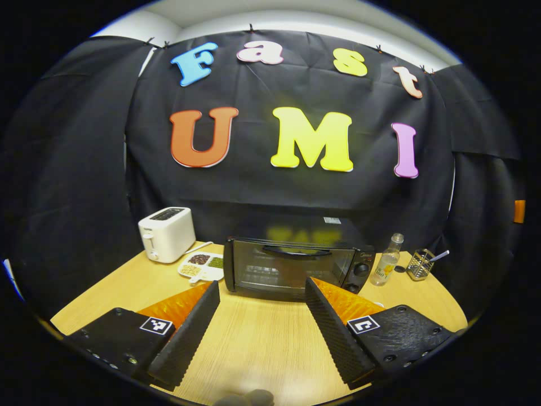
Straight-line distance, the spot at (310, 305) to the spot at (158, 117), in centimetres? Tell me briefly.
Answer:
approx 92.1cm
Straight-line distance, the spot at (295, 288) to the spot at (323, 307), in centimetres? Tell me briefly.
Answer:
approx 32.4cm
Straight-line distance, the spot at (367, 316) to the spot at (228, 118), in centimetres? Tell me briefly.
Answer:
approx 80.4cm
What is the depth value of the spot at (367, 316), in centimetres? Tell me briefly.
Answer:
6.8cm or so.
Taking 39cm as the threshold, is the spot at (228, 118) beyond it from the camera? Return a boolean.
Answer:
true
